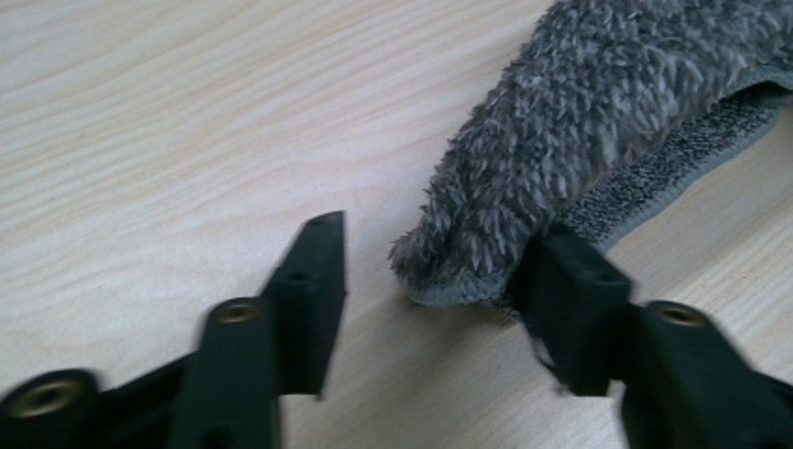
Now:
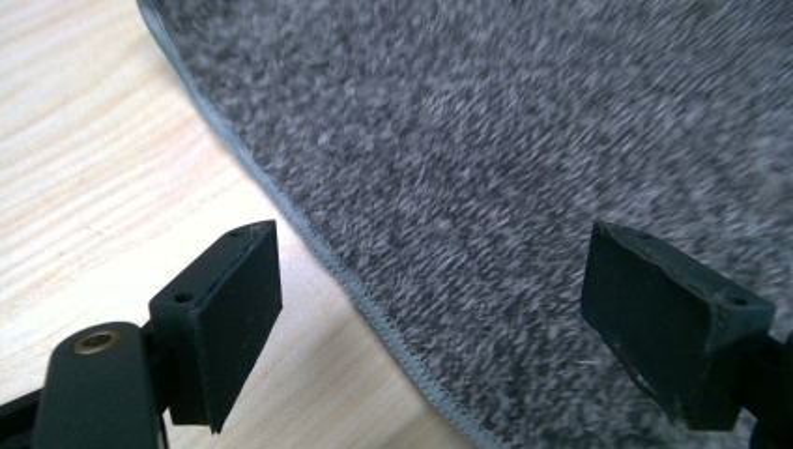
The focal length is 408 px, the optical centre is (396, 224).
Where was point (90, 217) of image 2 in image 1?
[86, 169]
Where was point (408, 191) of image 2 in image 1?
moved
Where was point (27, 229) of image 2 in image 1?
[23, 173]
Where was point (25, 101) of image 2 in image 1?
[38, 58]
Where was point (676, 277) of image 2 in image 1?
on the gripper
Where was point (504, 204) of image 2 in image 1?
moved
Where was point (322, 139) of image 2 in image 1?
moved
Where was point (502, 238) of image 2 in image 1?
moved
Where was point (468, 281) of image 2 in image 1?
moved
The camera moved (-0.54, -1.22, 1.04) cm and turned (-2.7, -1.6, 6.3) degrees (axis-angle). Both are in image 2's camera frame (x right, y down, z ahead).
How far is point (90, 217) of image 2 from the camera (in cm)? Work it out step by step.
Match in image 1: (86, 169)
Lens distortion: small
Without the rotation = (86, 169) rotated by (2.7, 1.6, -6.3) degrees = (97, 184)
Shift in y = 184 - 217 = -33 px
Pixels from centre = 184 - 224 = -40 px
Depth = (focal length × move down - pixels from centre × move ahead) / shift = (408 × (-1.22) - (-40) × 1.04) / (-33) = (-497.76 - (-41.6)) / (-33) = -456.16 / (-33) = 13.8 cm
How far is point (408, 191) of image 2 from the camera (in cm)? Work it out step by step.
Match in image 1: it moved, so can't triangulate
Depth ≈ 13.6 cm
